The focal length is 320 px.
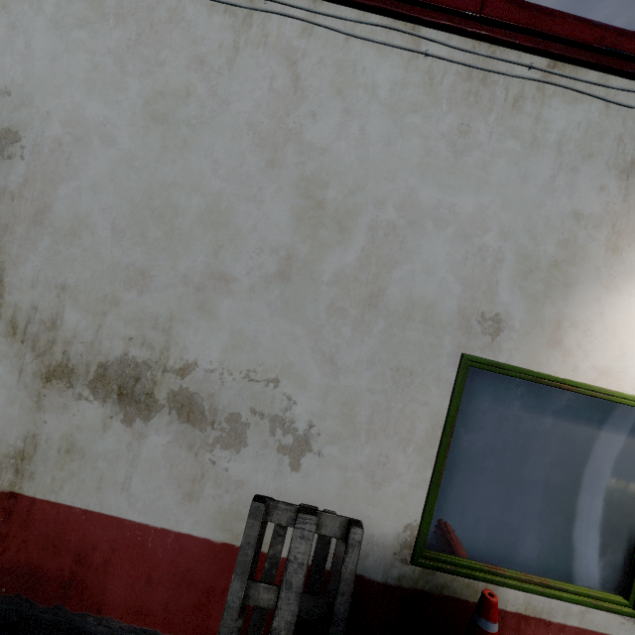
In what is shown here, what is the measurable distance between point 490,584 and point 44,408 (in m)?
3.51

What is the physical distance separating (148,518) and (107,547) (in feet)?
1.18

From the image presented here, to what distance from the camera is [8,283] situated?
7.54 feet

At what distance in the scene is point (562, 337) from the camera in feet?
7.68

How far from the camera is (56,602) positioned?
90.7 inches

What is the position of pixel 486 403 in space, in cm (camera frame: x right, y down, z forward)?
(127, 65, 239)

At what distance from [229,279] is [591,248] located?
2676 millimetres

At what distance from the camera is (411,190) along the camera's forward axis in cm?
233

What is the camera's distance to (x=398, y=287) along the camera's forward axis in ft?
7.64

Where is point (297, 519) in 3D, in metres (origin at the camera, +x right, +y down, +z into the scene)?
(-0.14, 1.38, 2.17)

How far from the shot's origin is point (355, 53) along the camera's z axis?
2326mm

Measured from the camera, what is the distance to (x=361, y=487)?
91.6 inches

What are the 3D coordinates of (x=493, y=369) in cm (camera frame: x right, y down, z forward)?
(130, 38, 234)

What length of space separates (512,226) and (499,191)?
0.27 metres

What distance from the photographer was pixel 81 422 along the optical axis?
90.7 inches

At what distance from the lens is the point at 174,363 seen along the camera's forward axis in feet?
7.59

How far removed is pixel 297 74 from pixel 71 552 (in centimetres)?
384

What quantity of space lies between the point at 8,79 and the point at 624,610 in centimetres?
592
